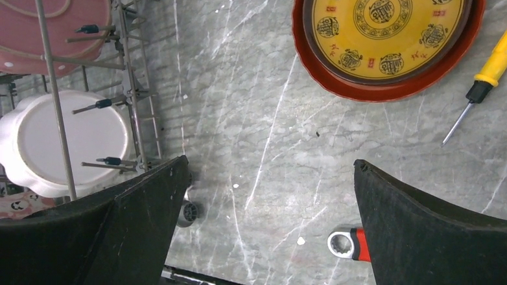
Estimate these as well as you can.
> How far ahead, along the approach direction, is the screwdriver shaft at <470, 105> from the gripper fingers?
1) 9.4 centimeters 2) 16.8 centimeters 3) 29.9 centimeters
1
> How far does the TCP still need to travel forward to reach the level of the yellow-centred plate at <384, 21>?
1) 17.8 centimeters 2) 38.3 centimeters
1
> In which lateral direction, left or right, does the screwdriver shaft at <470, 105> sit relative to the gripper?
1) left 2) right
2
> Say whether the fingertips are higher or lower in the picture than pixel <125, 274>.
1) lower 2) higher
2
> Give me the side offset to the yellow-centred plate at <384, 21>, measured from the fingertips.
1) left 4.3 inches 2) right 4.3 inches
2
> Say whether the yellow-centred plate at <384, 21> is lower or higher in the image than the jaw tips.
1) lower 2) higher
2
